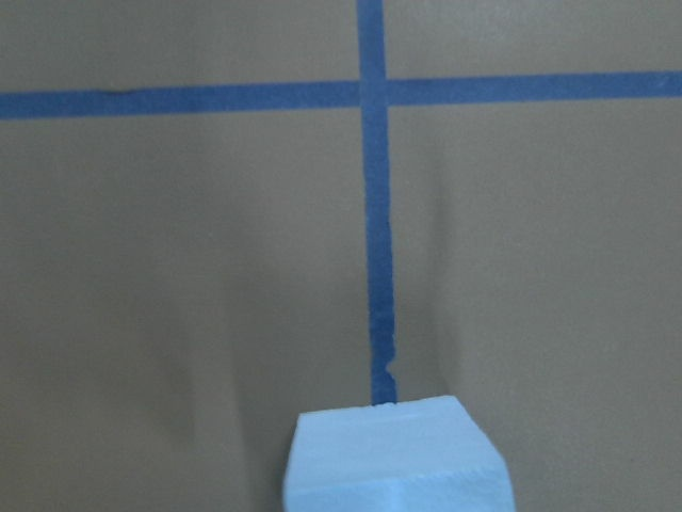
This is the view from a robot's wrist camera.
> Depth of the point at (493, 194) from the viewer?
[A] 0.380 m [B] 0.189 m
B
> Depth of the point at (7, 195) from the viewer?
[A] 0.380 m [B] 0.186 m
B
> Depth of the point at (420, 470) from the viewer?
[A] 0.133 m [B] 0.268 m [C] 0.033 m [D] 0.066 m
A
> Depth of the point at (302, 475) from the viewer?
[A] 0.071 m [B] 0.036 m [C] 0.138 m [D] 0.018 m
C
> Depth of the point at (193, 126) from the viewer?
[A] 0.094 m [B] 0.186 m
B
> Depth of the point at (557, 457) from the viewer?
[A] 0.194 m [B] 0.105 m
A
